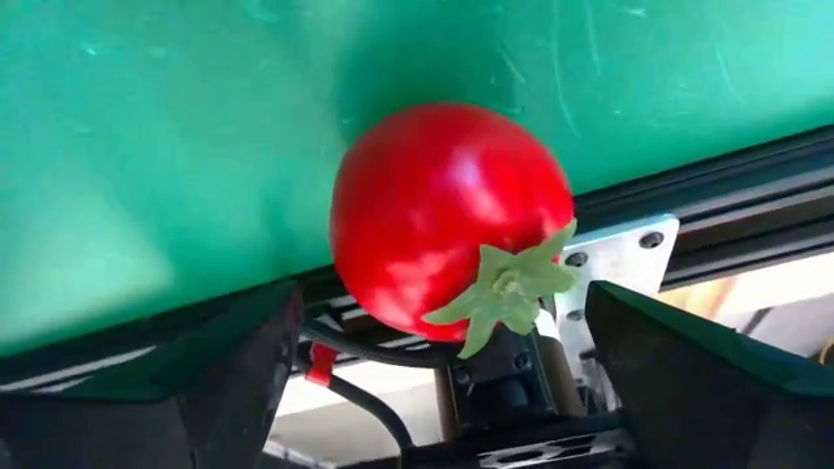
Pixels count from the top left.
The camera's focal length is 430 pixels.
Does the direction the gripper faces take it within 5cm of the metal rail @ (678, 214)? No.
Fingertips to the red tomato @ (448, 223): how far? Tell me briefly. About 2.3cm straight-line.
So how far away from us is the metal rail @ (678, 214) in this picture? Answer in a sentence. Its depth is about 18.3cm.
